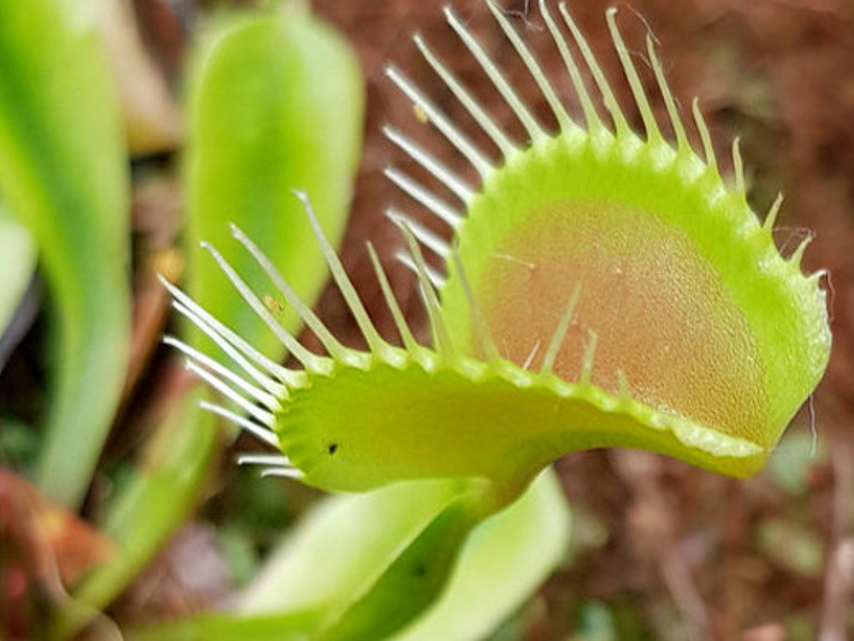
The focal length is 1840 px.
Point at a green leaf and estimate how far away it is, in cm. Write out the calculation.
Location: (251, 182)
Edge pixels: (69, 633), (305, 15)
Apparent size = √((305 - 69)² + (633 - 15)²) = 662 px
Physical size ≈ 3.9 cm
Depth = focal length × physical size / apparent size = 1840 × 3.9 / 662 = 10.8 cm
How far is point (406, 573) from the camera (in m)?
0.079
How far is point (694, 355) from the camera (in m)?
0.067
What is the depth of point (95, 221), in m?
0.111
